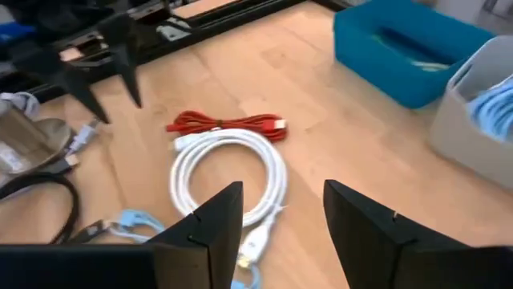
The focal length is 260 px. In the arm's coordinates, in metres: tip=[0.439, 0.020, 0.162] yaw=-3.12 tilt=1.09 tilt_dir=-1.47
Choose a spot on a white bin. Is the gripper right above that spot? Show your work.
White bin: pixel (458, 140)
Going straight down, the gripper lands at: (295, 285)
Error right in the picture ≈ 0.185 m
Error up in the picture ≈ 0.127 m
Picture right, in the arm's axes = (cos(yaw), sin(yaw)) = (cos(-3.12), sin(-3.12)) = (-1.000, -0.022)
Picture up, in the arm's axes = (-sin(yaw), cos(yaw)) = (0.022, -1.000)
Move = error right × picture right + error up × picture up = 0.185 × (-1.000, -0.022) + 0.127 × (0.022, -1.000) = (-0.182, -0.131) m
Goal = tip + move = (0.439, 0.020) + (-0.182, -0.131) = (0.257, -0.111) m
Length of the move = √((-0.182)² + (-0.131)²) = 0.224 m
Lined up (within 0.02 m)? 0.224 ≥ 0.02, so no
